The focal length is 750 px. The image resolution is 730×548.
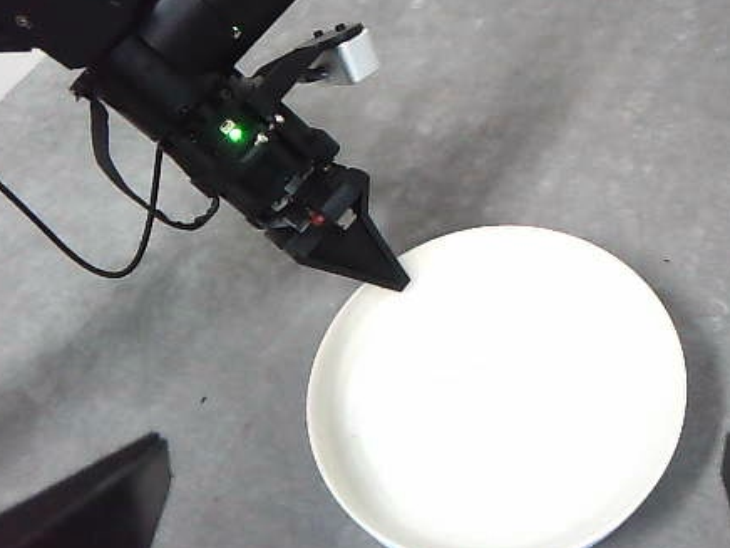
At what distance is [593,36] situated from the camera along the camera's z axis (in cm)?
60.7

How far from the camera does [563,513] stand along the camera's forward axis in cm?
38.3

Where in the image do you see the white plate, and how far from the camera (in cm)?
[499,396], 43.1 cm

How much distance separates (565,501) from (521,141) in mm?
281

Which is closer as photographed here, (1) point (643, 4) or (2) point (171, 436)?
(2) point (171, 436)

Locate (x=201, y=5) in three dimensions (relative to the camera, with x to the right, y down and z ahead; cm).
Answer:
(-7.4, -12.3, 35.8)

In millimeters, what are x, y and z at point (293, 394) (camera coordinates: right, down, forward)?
(-45, 77, 489)

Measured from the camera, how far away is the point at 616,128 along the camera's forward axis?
1.759 feet

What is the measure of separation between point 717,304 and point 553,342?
9.8 cm

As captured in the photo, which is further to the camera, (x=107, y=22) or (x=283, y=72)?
(x=283, y=72)

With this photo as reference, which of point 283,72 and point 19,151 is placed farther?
point 19,151

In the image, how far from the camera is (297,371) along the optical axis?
19.65 inches

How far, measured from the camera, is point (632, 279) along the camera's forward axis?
414 millimetres

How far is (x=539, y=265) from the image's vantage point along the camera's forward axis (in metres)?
0.455

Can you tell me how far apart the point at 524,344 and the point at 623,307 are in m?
0.062

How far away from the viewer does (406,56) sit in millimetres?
677

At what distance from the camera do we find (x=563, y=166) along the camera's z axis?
0.531 metres

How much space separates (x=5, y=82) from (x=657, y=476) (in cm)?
80.2
